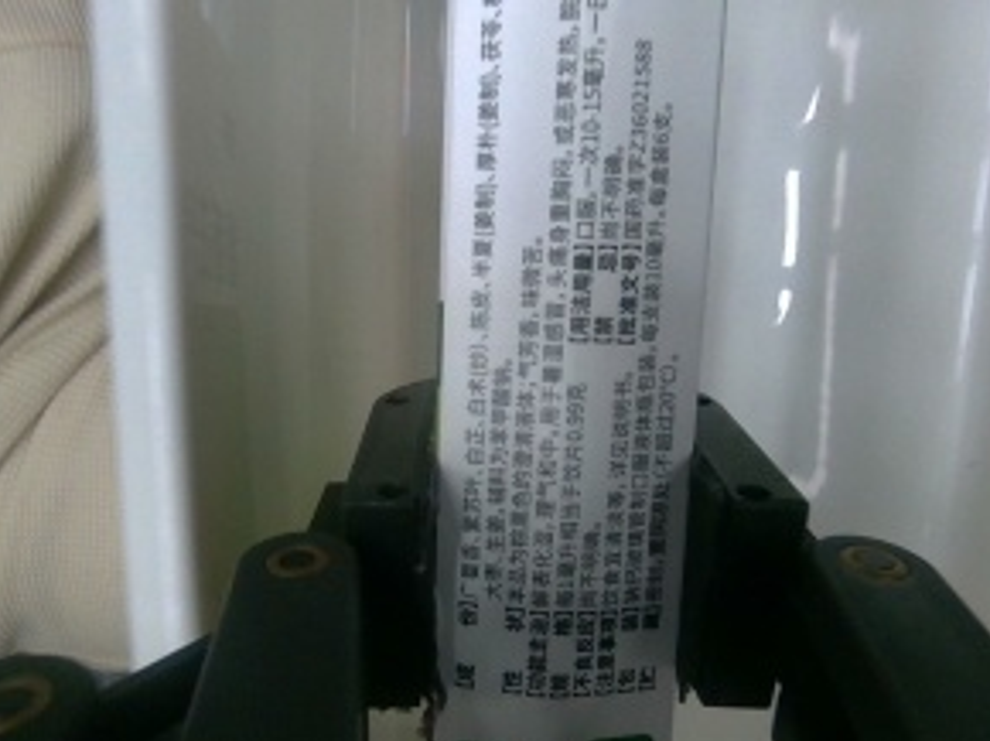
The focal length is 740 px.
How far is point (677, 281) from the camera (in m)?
0.081
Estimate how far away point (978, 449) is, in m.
0.204
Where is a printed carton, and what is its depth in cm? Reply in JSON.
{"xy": [575, 322], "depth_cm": 8.2}
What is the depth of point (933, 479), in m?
0.206
